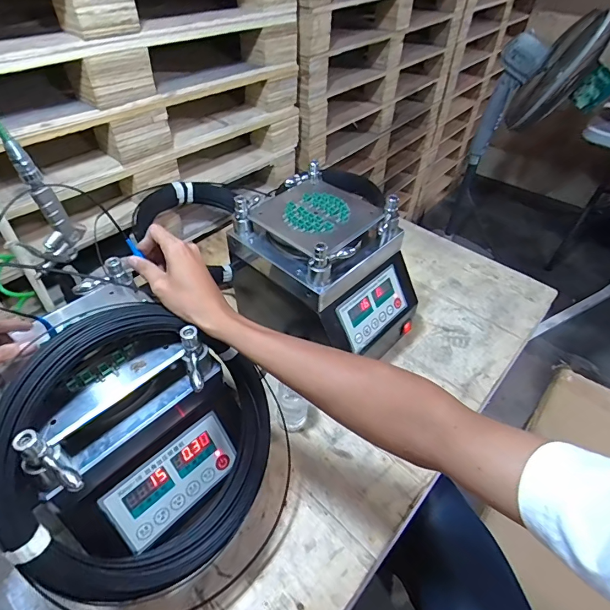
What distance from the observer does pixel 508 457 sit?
313mm

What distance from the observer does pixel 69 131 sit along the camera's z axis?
76.0 cm

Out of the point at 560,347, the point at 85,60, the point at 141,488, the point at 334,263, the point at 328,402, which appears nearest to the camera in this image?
the point at 328,402

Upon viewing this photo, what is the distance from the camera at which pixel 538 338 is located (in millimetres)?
1882

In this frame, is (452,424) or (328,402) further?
(328,402)

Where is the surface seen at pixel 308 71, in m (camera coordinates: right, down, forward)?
(0.008, -0.684, 1.139)

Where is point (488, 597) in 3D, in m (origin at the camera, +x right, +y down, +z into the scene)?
(0.251, 0.401, 0.573)

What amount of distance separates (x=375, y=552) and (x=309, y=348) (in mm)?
343

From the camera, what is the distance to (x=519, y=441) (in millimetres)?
327

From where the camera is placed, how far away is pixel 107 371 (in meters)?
0.430

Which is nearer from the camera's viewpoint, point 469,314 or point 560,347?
point 469,314

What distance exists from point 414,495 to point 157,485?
0.378 meters

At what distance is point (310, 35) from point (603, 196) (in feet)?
6.910

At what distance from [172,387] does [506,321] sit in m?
0.717

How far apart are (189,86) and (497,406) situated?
1.512 meters

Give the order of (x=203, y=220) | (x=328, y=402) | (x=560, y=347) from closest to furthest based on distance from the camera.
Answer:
(x=328, y=402) < (x=203, y=220) < (x=560, y=347)

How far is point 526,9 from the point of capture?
72.56 inches

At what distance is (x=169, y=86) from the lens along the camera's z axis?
89.1 centimetres

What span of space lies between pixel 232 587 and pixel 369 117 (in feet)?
5.065

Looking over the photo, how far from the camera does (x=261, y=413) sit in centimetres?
50.5

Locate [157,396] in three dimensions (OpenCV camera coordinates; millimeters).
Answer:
(-172, 106, 464)

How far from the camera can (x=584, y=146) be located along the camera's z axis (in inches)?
69.49

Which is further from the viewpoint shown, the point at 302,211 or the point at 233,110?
the point at 233,110
